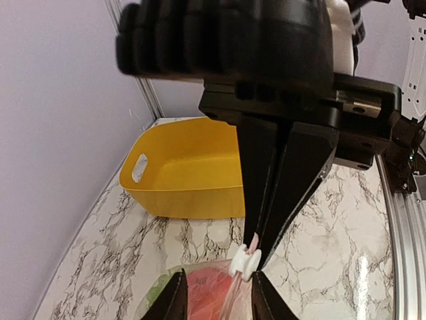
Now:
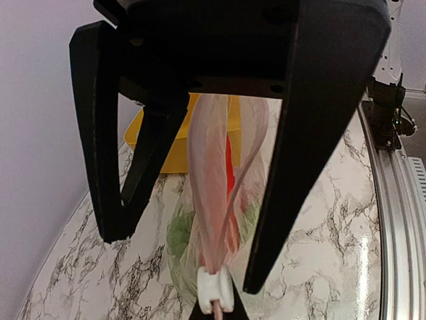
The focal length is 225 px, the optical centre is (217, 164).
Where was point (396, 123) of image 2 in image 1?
[411, 160]
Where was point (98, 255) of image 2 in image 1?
[98, 306]
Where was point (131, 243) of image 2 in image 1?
[133, 295]
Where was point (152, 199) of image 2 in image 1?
[152, 247]
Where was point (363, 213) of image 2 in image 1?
[378, 267]
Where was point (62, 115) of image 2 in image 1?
[49, 145]
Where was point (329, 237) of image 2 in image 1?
[343, 296]
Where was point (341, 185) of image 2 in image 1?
[357, 236]
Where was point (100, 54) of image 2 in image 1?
moved
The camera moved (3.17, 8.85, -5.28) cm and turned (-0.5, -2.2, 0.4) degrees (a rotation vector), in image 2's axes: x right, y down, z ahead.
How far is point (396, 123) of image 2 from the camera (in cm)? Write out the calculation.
In image 1: (411, 160)
Lens distortion: too large to triangulate
Depth ≈ 44.4 cm
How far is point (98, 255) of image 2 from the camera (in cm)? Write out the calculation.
In image 1: (98, 306)
Lens distortion: too large to triangulate
Depth ≈ 41.3 cm
